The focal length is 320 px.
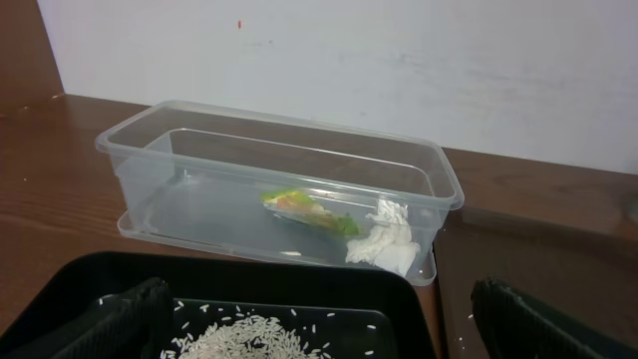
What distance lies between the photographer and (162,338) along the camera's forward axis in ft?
0.296

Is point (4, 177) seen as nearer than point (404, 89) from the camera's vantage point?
Yes

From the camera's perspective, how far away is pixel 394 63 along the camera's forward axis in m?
0.542

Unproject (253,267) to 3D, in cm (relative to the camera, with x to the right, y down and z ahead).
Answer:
(-5.6, 7.2, 26.7)

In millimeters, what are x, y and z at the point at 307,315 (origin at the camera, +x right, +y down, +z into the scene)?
(-12, 114, 272)

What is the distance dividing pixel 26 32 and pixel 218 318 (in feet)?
2.038

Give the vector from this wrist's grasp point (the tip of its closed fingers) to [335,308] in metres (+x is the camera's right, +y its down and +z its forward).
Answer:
(0.013, 0.078, 0.186)

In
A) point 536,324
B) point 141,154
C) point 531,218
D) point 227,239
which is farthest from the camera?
point 531,218

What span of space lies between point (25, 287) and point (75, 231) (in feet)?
0.231

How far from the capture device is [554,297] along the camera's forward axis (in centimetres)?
32.0

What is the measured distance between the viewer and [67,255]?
11.85 inches

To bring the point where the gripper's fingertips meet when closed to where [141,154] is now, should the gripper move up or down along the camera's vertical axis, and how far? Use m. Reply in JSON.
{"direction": "up", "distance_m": 0.056}

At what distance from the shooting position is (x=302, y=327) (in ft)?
0.862

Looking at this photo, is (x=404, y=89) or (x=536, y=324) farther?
(x=404, y=89)

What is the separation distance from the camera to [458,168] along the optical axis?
0.541 meters

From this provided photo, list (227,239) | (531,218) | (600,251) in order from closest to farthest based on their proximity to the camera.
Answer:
(227,239), (600,251), (531,218)

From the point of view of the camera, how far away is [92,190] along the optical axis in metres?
0.385

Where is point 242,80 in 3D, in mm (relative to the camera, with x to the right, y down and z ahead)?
(-142, -180, 582)

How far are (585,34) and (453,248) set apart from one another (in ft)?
1.374

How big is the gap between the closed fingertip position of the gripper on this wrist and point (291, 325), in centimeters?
18.9

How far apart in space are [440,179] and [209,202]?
219 mm

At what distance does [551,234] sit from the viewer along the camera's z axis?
1.342 ft

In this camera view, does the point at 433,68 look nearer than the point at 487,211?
No

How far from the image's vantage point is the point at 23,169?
16.15 inches

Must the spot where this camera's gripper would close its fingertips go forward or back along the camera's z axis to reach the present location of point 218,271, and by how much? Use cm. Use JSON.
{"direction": "forward", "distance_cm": 17.0}

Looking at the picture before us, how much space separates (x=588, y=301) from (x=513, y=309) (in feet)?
1.114

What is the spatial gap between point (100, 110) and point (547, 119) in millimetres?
802
